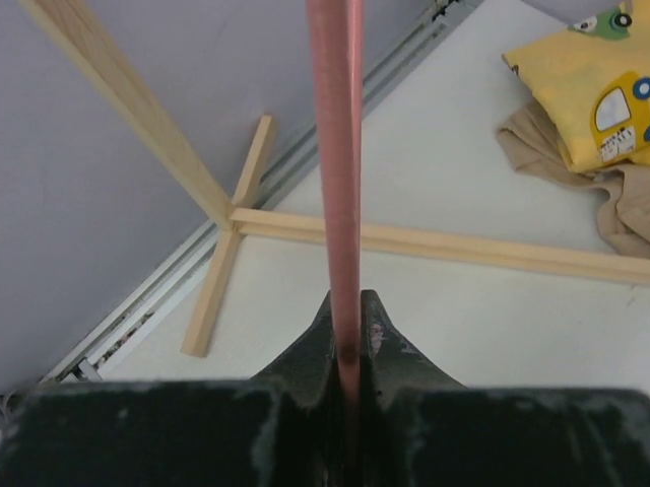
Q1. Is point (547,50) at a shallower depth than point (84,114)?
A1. Nope

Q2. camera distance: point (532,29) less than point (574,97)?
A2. Nope

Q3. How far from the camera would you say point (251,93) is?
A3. 46.3 cm.

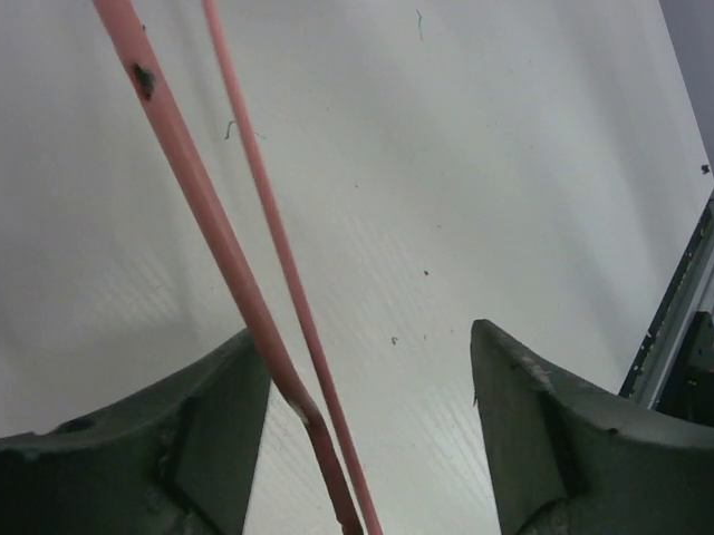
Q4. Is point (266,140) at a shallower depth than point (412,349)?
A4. Yep

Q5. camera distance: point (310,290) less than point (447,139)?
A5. Yep

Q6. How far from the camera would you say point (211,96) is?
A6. 19.2 cm.

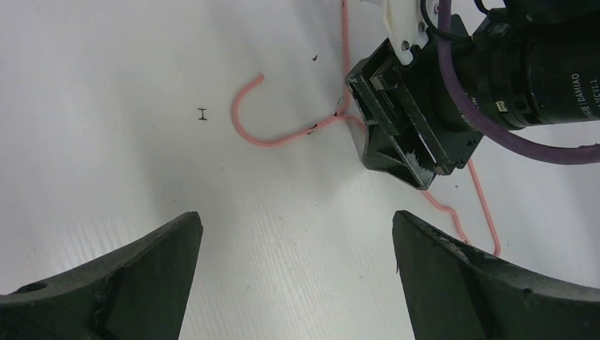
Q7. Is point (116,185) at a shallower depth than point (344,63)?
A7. Yep

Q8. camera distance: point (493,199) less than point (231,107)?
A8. Nope

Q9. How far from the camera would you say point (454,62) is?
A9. 19.6 cm.

